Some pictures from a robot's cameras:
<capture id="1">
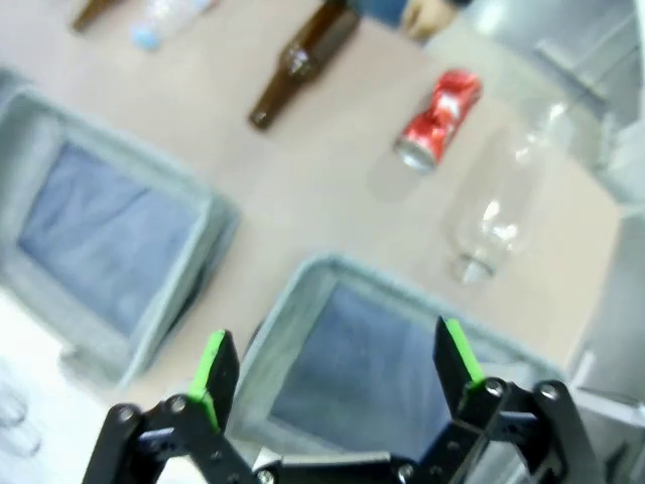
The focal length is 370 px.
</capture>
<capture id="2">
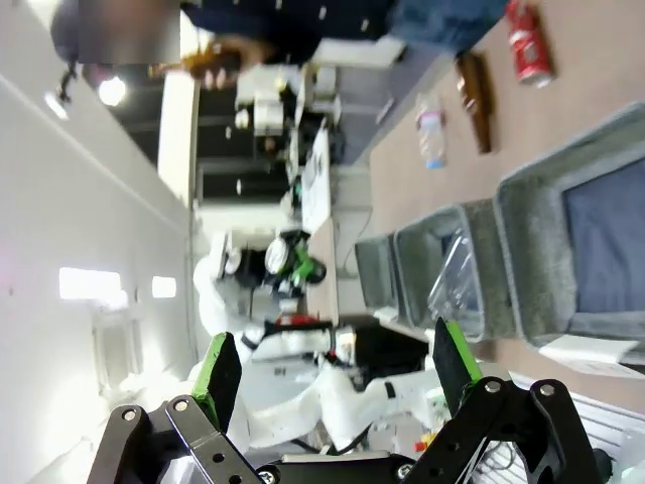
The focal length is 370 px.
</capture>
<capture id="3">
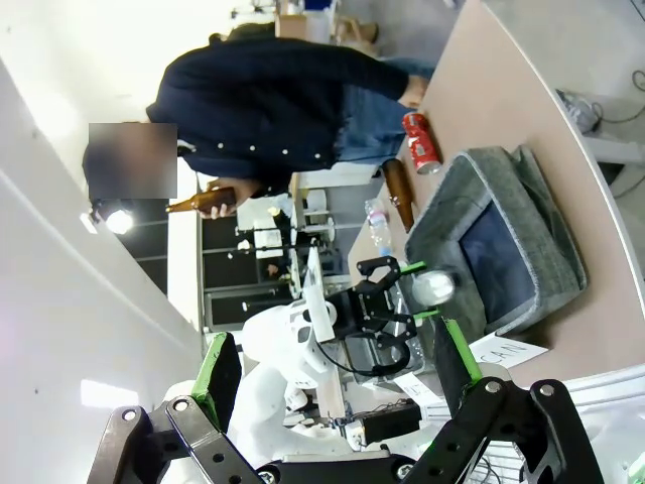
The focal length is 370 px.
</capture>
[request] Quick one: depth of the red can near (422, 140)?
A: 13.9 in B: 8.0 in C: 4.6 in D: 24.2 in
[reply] D: 24.2 in
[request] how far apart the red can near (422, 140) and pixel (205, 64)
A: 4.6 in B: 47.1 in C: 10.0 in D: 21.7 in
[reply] D: 21.7 in
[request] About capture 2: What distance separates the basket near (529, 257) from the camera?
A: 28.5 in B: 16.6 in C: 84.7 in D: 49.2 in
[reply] B: 16.6 in
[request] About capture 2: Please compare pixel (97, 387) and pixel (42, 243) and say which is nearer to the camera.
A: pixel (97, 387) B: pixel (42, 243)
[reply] B: pixel (42, 243)
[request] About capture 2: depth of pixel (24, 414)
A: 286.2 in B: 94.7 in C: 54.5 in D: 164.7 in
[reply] C: 54.5 in
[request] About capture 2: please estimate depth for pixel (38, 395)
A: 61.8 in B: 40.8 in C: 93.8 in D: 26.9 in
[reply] A: 61.8 in
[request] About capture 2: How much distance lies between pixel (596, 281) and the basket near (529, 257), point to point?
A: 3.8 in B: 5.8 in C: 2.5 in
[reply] A: 3.8 in
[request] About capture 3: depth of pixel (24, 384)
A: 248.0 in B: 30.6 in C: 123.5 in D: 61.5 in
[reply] D: 61.5 in
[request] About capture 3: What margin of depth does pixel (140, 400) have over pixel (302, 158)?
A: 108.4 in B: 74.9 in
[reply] B: 74.9 in
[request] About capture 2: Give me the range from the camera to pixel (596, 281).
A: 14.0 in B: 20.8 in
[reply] A: 14.0 in
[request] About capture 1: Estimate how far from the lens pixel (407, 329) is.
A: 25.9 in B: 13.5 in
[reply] B: 13.5 in
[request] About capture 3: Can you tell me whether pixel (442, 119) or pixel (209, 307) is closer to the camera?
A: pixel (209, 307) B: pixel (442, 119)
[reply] B: pixel (442, 119)
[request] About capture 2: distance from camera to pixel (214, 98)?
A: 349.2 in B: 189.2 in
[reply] B: 189.2 in
